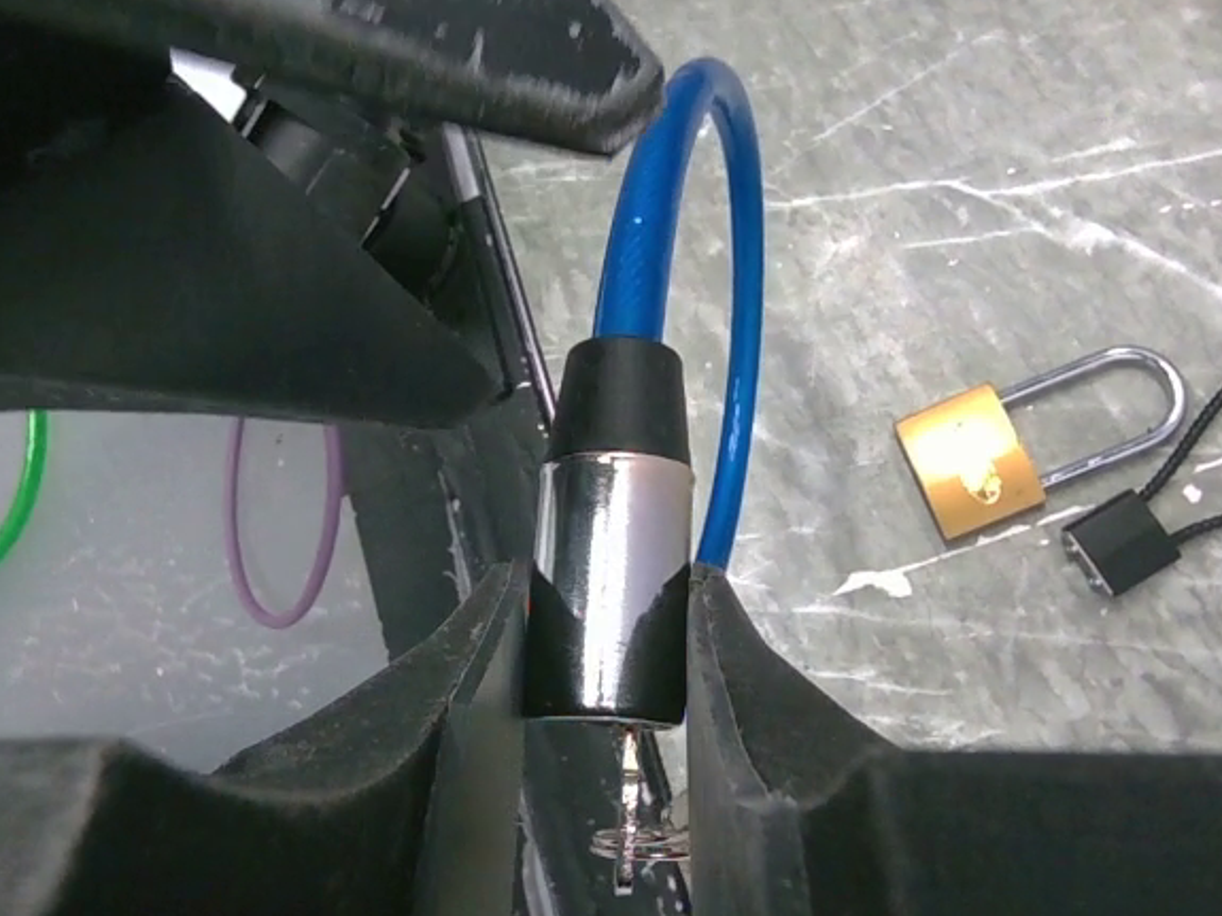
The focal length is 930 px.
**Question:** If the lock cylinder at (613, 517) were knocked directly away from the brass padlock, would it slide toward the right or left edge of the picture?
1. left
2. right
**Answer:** 1

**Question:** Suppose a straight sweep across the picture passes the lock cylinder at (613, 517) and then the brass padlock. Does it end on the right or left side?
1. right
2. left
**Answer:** 1

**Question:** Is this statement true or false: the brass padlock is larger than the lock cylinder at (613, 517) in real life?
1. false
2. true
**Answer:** 2

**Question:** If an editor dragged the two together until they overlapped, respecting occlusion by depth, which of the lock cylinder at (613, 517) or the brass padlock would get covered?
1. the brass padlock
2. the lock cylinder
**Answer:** 1

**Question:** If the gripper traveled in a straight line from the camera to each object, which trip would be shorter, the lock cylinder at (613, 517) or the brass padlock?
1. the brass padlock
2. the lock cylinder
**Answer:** 2

